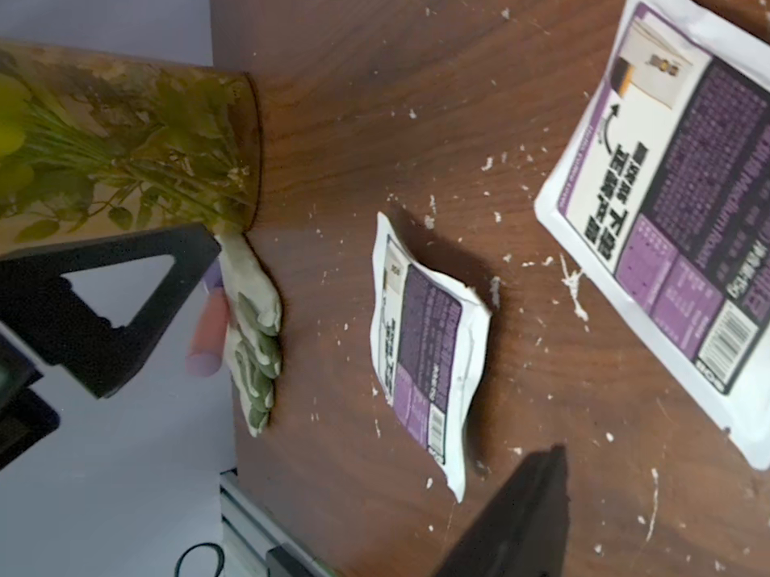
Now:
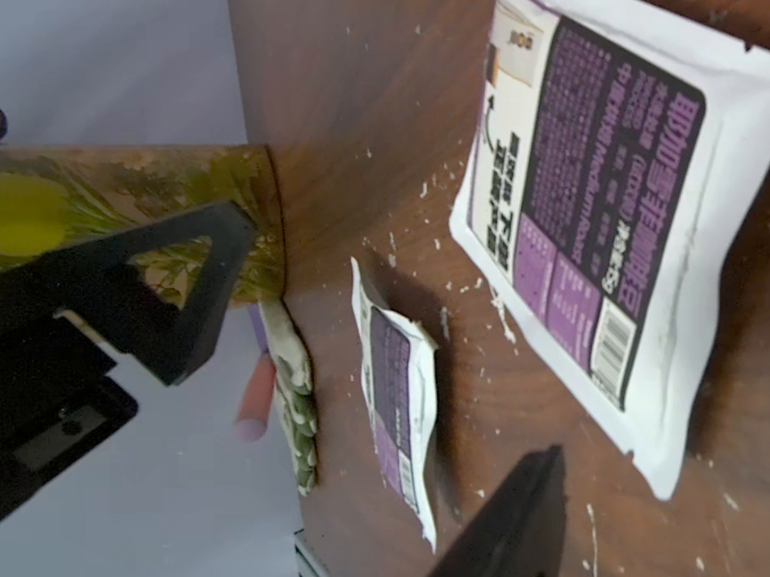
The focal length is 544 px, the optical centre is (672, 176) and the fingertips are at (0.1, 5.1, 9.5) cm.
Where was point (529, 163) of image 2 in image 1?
[656, 173]
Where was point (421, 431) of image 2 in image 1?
[463, 389]
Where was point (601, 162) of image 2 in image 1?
[744, 189]
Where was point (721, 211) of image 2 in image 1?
out of view
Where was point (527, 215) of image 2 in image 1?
[646, 216]
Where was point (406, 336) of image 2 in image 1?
[457, 300]
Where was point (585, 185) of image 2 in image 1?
[722, 204]
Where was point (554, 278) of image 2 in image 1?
[670, 275]
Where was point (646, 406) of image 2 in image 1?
[754, 393]
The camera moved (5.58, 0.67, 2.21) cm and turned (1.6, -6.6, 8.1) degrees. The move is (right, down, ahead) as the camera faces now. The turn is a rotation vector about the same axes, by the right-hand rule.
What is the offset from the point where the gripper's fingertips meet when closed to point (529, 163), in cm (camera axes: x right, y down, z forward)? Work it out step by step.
In image 1: (656, 173)
Lens distortion: small
Corrected for the turn = (656, 173) rotated by (-1.6, 6.6, -8.1) degrees = (719, 186)
Parallax in x = 719 - 529 = 190 px
Pixels from centre = 719 - 672 = 47 px
Depth = (focal length · move right - pixels from centre · move ahead) / parallax = (544 · 5.58 - 47 · 2.21) / 190 = (3035.52 - 103.87) / 190 = 2931.65 / 190 = 15.4 cm
Right of the camera = (x - centre x) · depth / focal length = (529 - 672) · 15.4 / 544 = -4.0 cm
Down from the camera = (y - centre y) · depth / focal length = (163 - 176) · 15.4 / 544 = -0.4 cm
From the fingertips = (right, down, depth) - fingertips = (-4.0, -0.4, 15.4) - (0.1, 5.1, 9.5) = (-4.1, -5.5, 5.9) cm
Between the fingers? no
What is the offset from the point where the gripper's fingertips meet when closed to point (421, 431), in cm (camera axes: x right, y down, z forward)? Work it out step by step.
In image 1: (463, 389)
Lens distortion: small
Corrected for the turn = (463, 389) rotated by (-1.6, 6.6, -8.1) degrees = (562, 422)
Parallax in x = 562 - 421 = 141 px
Pixels from centre = 562 - 672 = -110 px
Depth = (focal length · move right - pixels from centre · move ahead) / parallax = (544 · 5.58 - (-110) · 2.21) / 141 = (3035.52 - (-243.1)) / 141 = 3278.62 / 141 = 23.3 cm
Right of the camera ≈ -10.8 cm
Down from the camera ≈ 10.2 cm
From the fingertips = (right, down, depth) - fingertips = (-10.8, 10.2, 23.3) - (0.1, 5.1, 9.5) = (-10.9, 5.1, 13.8) cm
Between the fingers? no
